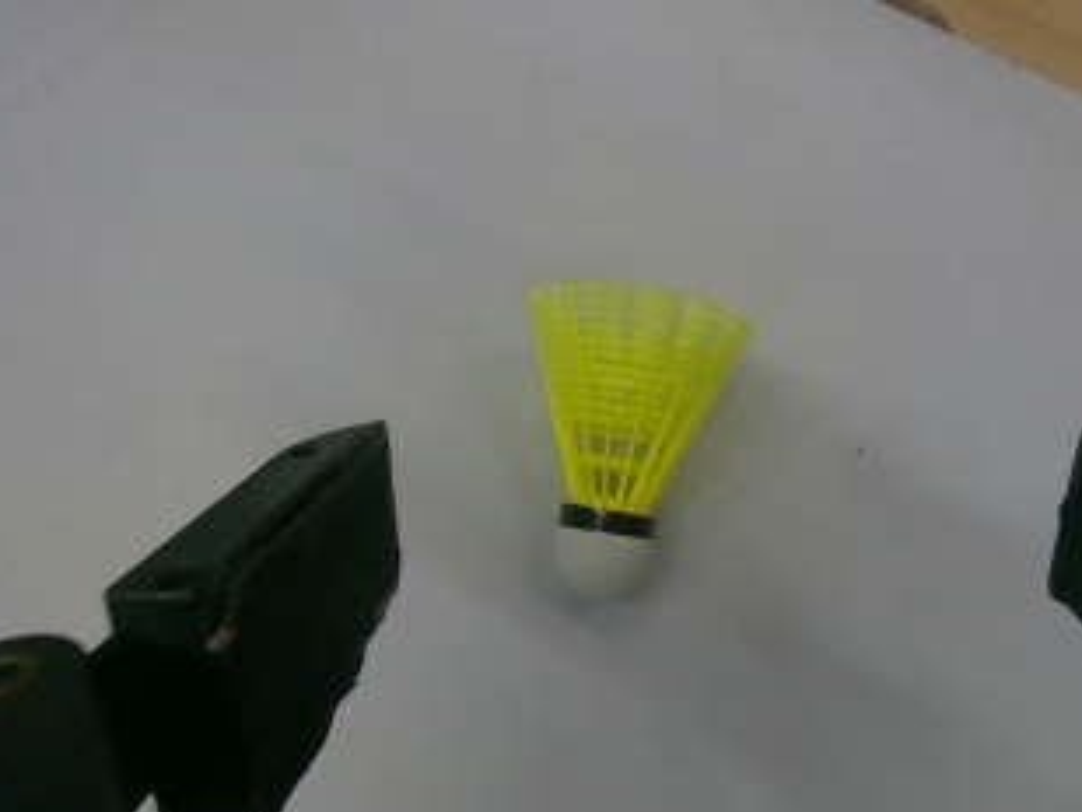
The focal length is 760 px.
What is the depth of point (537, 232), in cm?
26.3
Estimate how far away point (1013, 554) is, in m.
0.23
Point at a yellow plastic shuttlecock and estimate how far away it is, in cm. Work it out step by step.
Position in the image: (639, 344)
Endpoints: (642, 288), (642, 575)
Span in pixels = 575 - 288 = 287 px
True span: about 7.6 cm
Distance = focal length * true span / span in pixels = 760 * 7.6 / 287 = 20.1 cm
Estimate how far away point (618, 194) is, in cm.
27.1
